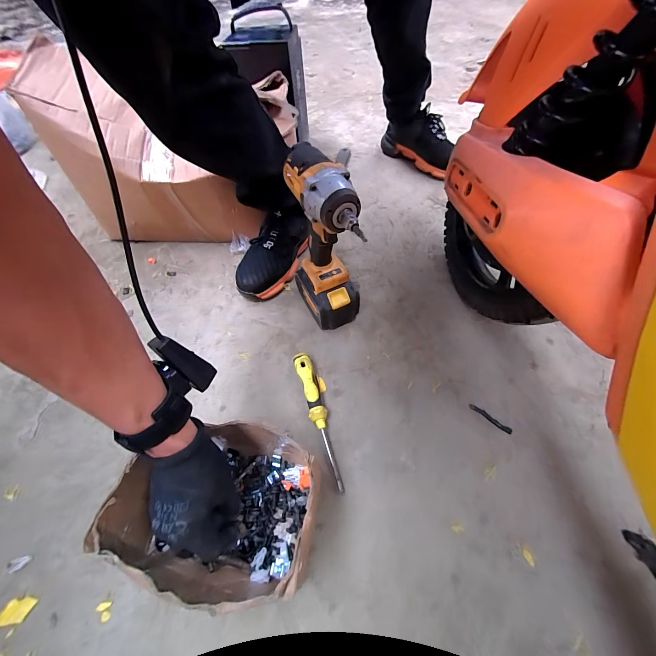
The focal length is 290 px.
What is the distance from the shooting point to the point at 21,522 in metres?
0.366

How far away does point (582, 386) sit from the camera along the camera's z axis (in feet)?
1.425

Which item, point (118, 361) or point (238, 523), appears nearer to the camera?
point (118, 361)

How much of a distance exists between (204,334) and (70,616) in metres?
0.375

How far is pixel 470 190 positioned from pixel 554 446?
1.181 ft

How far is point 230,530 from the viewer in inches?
12.76

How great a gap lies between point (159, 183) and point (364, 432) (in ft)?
1.810

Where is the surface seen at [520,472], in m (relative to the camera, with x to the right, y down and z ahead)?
(0.254, 0.190, 0.375)

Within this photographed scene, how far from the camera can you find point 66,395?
0.214 metres

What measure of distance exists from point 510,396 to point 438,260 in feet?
0.991

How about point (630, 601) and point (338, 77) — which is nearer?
point (630, 601)

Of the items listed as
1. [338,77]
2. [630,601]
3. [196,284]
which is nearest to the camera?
[630,601]

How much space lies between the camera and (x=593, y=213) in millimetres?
222

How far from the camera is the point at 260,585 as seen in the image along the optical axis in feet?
1.031

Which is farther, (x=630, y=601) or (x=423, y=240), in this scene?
(x=423, y=240)

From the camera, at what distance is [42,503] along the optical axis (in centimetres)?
37.9

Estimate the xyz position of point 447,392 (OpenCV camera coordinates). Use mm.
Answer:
(184, 100, 441)

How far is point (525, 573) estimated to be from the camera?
319 millimetres

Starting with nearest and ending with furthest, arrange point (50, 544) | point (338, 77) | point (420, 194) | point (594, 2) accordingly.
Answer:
point (594, 2) → point (50, 544) → point (420, 194) → point (338, 77)

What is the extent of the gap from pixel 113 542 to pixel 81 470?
14.3cm

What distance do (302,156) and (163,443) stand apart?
13.41 inches

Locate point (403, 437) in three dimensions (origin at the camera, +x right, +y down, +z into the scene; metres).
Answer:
(0.108, 0.157, 0.407)

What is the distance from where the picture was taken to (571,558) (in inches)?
12.83
